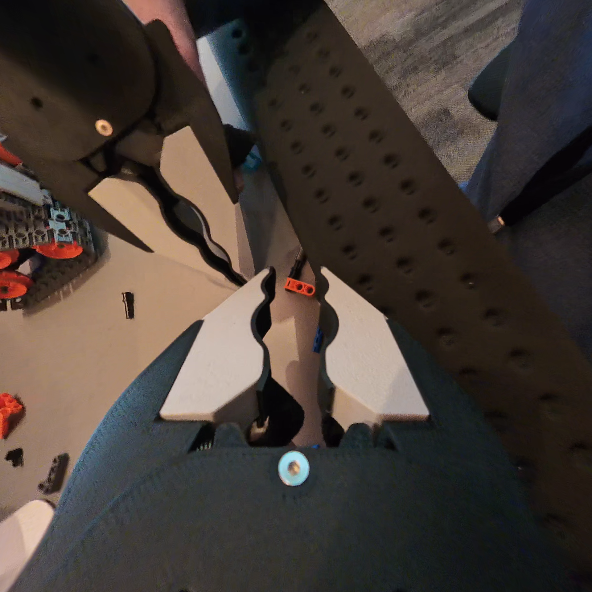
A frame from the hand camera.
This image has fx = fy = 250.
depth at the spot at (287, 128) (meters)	0.181
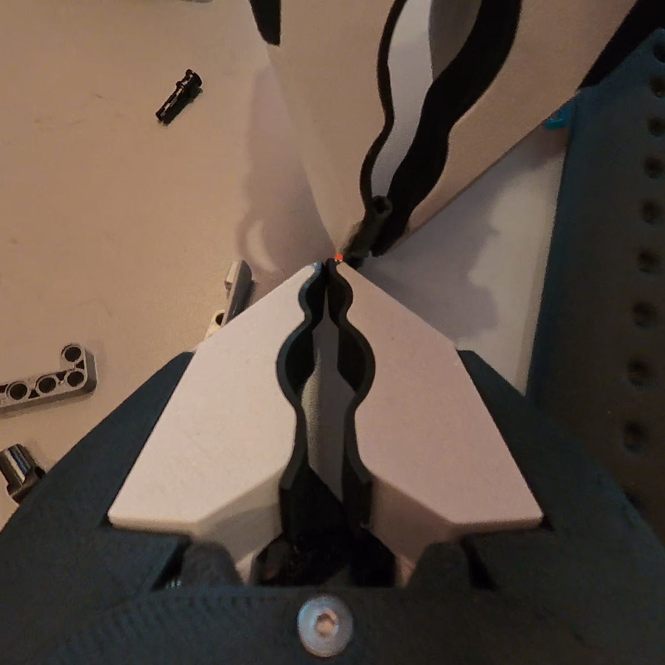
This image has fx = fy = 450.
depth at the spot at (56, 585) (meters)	0.058
